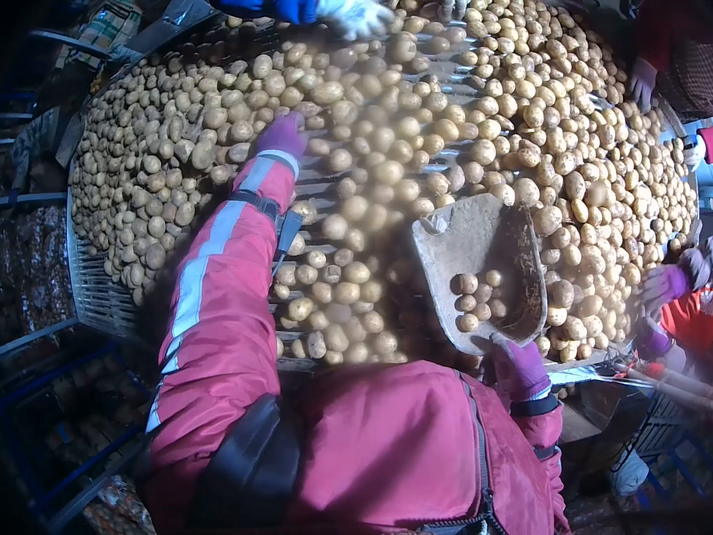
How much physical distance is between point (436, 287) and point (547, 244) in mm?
221

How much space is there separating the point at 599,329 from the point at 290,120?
75.6cm

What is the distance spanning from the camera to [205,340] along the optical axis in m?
0.205

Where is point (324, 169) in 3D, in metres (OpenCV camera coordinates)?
(-0.064, -0.193, 0.517)

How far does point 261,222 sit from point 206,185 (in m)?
0.312

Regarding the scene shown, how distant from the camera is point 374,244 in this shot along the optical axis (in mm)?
488

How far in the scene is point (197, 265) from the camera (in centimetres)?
25.3

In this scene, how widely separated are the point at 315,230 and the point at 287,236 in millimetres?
137

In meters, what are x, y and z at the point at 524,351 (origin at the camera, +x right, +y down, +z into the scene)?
(0.248, 0.125, 0.340)

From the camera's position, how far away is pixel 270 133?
42.1cm

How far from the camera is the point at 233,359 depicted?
0.673 ft

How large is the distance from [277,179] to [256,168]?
0.038 m

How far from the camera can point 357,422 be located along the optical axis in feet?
0.620

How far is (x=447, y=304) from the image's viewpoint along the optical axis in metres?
0.412

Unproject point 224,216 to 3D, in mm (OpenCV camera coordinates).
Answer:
(-166, -64, 311)

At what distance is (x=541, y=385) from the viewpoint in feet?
0.993

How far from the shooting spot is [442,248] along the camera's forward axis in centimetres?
40.5
